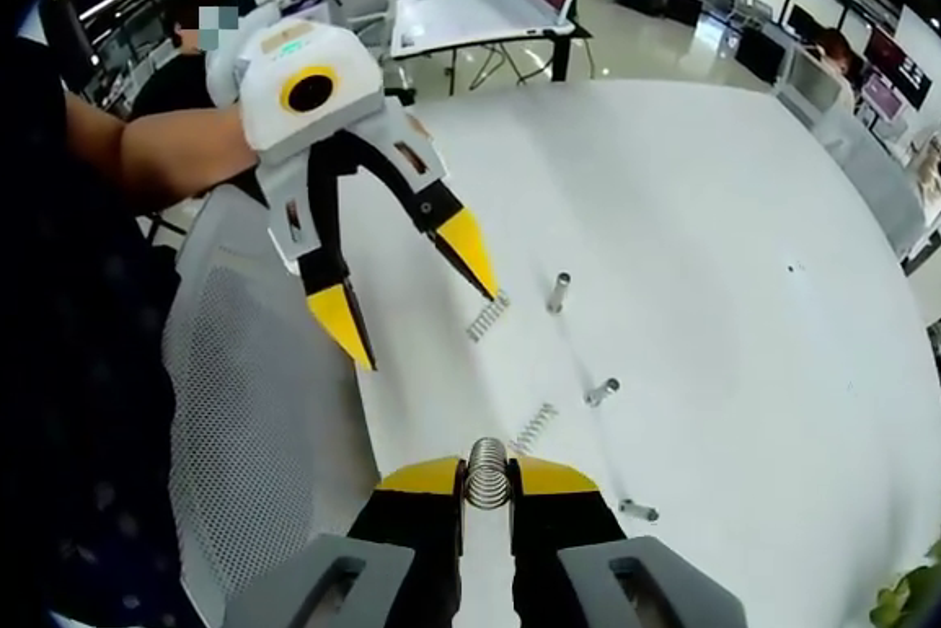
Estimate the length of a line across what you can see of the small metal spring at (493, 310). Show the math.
Real size ~ 5.6 cm
Endpoints: (469, 338), (506, 296)
Size in pixels = sqrt((506 - 469)**2 + (338 - 296)**2) = 56 px
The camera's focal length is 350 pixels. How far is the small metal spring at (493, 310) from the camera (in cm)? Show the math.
Distance from the camera = focal length * real size / size in pixels = 350 * 5.6 / 56 = 35.0 cm
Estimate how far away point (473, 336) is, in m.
0.332
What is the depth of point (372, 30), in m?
1.594
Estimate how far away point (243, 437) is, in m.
0.216
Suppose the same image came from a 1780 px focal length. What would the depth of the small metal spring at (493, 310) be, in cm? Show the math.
Distance from the camera = focal length * real size / size in pixels = 1780 * 5.6 / 56 = 178.0 cm
